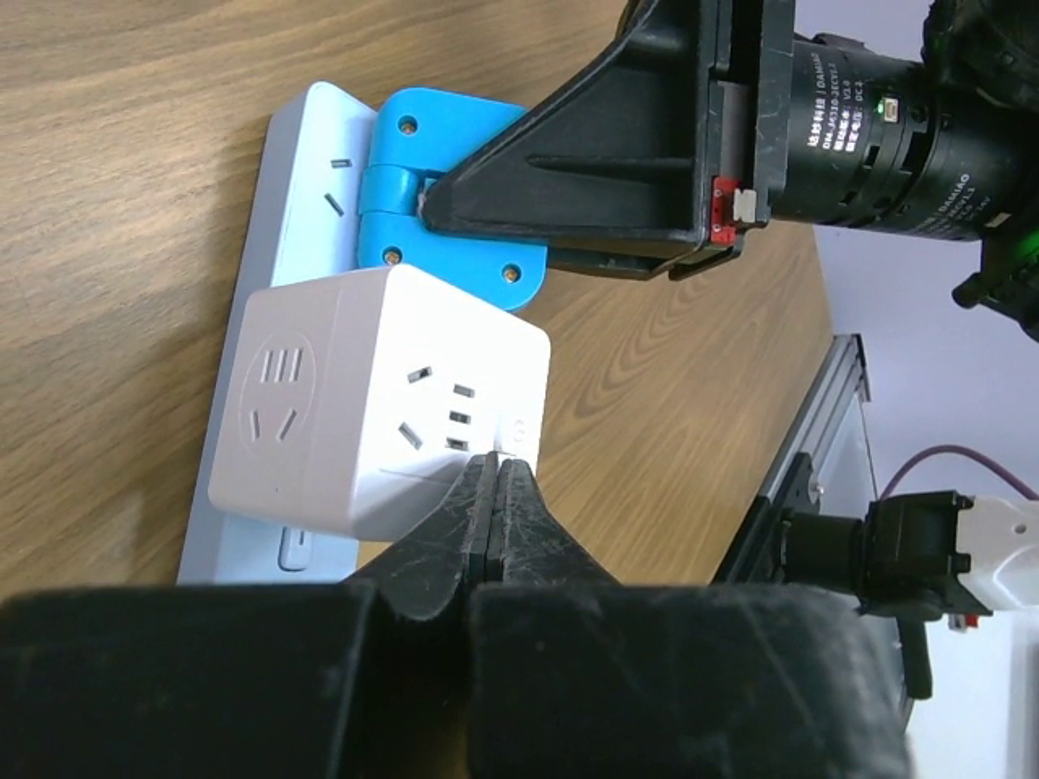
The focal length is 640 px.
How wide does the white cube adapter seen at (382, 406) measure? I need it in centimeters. 7.9 centimeters
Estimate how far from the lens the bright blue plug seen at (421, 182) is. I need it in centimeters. 19.3 centimeters
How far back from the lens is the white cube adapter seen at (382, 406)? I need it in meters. 0.130 meters
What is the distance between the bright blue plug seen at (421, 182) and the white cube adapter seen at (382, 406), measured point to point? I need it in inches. 3.6 inches
